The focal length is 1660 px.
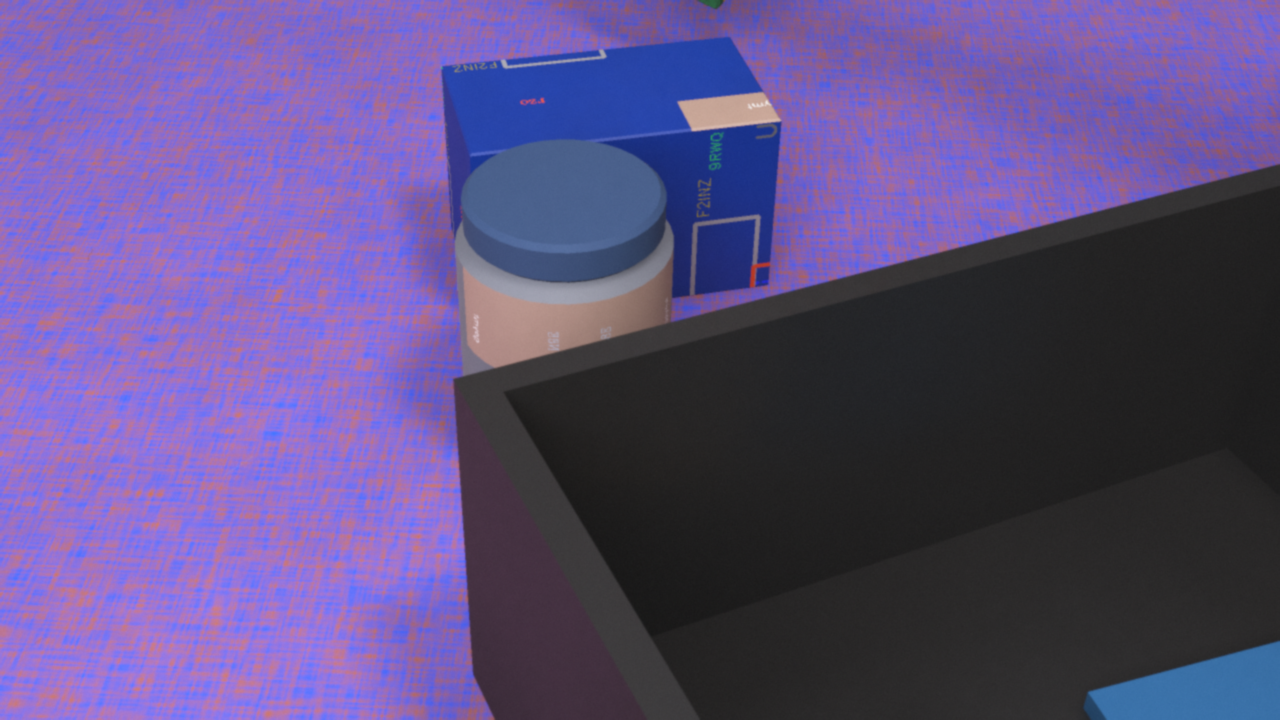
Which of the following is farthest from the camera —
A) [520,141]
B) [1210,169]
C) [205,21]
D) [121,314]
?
[205,21]

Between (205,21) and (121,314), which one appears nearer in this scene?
(121,314)

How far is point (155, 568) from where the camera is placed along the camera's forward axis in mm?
558

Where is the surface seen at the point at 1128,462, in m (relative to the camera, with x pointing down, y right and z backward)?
(0.036, 0.173, -0.589)

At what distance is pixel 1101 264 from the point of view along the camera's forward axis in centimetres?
51.9

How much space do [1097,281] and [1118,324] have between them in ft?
0.081

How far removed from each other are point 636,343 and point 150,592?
0.200m

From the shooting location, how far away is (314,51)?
84.2 centimetres

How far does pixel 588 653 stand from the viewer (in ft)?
1.281

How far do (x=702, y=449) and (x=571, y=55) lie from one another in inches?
9.61

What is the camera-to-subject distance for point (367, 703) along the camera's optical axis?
1.688 feet

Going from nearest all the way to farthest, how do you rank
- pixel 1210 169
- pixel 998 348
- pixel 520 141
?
pixel 998 348
pixel 520 141
pixel 1210 169

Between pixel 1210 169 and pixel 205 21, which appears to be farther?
pixel 205 21

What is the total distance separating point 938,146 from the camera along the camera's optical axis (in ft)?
2.561

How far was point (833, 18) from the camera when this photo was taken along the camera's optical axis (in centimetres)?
88.1

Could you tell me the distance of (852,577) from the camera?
0.556 metres

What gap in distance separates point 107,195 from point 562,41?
0.247m

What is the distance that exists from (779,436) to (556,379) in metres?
0.085

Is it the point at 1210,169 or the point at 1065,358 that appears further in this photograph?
the point at 1210,169

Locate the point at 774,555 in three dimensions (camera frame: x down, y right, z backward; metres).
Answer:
(0.063, 0.043, -0.536)

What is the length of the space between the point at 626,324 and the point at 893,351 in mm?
96

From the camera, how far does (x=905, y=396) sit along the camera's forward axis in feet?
1.695

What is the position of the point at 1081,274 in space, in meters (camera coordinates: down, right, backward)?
(-0.027, 0.138, -0.518)
